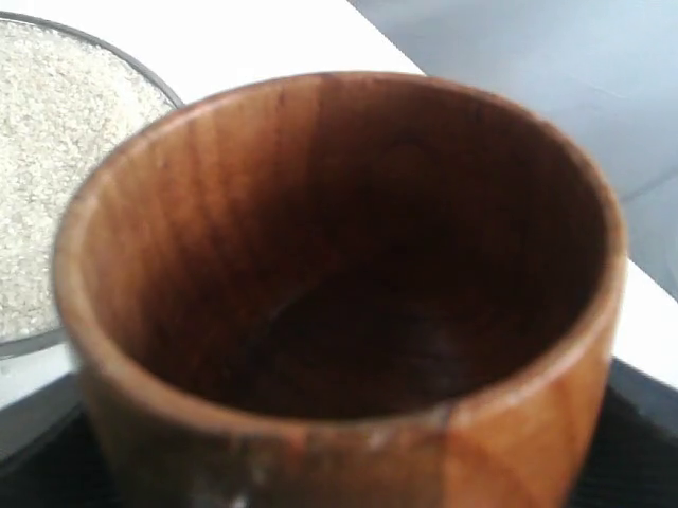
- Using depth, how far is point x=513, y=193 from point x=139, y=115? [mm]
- ~304 millimeters
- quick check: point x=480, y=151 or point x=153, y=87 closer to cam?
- Point x=480, y=151, it seems.
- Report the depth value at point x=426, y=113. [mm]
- It's 97 millimeters away.
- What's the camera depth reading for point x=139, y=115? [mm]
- Point x=139, y=115 sits about 342 millimeters away.
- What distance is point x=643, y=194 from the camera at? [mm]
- I'd estimate 649 millimeters.
